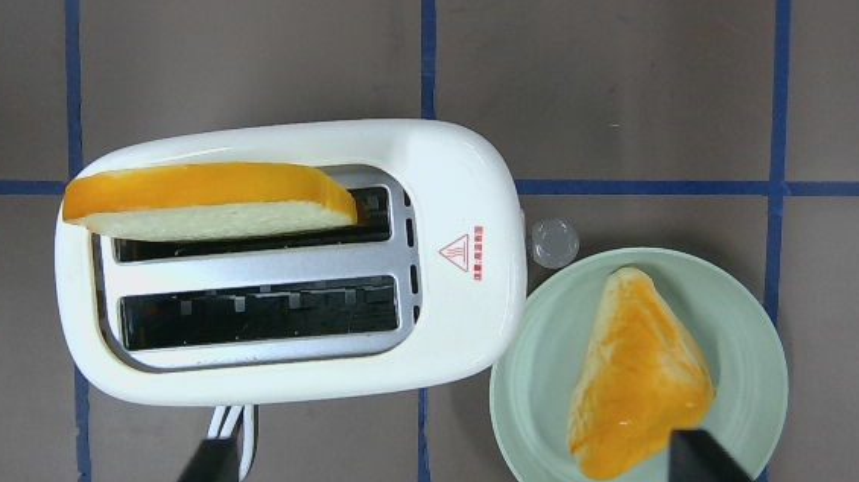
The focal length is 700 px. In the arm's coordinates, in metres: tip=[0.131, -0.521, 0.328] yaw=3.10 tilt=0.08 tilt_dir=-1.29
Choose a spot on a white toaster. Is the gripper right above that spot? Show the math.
White toaster: pixel (458, 342)
Where the gripper would land: (433, 312)
Gap right in the image ~ 0.012 m
Gap up in the image ~ -0.015 m
Image right, in the arm's axes = (cos(yaw), sin(yaw)) = (cos(3.10), sin(3.10)) = (-0.999, 0.042)
Image up, in the arm's axes = (-sin(yaw), cos(yaw)) = (-0.042, -0.999)
Move = gap right * image right + gap up * image up = 0.012 * (-0.999, 0.042) + (-0.015) * (-0.042, -0.999) = (-0.011, 0.015) m
Goal = tip + move = (0.131, -0.521) + (-0.011, 0.015) = (0.120, -0.506) m
Length of the move = sqrt((-0.011)**2 + 0.015**2) = 0.019 m
Lined up (within 0.02 m)? 0.019 < 0.02, so yes
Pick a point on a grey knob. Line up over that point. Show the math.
Grey knob: pixel (555, 239)
Where the gripper would land: (433, 312)
Gap right in the image ~ 0.060 m
Gap up in the image ~ 0.032 m
Image right, in the arm's axes = (cos(yaw), sin(yaw)) = (cos(3.10), sin(3.10)) = (-0.999, 0.042)
Image up, in the arm's axes = (-sin(yaw), cos(yaw)) = (-0.042, -0.999)
Move = gap right * image right + gap up * image up = 0.060 * (-0.999, 0.042) + 0.032 * (-0.042, -0.999) = (-0.061, -0.029) m
Goal = tip + move = (0.131, -0.521) + (-0.061, -0.029) = (0.070, -0.550) m
Length of the move = sqrt((-0.061)**2 + (-0.029)**2) = 0.068 m
Lined up to begin with (within 0.02 m)? 0.068 >= 0.02, so no
